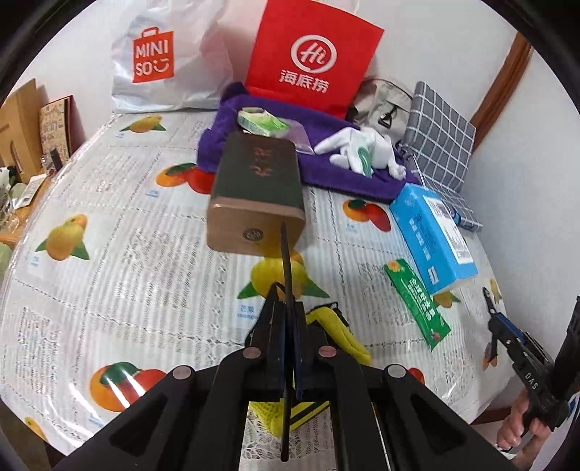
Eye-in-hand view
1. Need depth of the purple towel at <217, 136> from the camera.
23.6 centimeters.
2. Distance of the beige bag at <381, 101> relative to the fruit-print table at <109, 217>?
54.7 centimeters.
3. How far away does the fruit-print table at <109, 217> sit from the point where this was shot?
18.4 centimeters.
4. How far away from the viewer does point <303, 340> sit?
8.2 centimeters.
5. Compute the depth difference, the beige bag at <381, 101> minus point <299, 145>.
5.8 centimeters.
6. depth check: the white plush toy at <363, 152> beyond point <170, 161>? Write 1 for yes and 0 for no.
1
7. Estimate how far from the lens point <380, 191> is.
30.1 centimeters.
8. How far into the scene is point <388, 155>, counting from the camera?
34.7 centimeters.
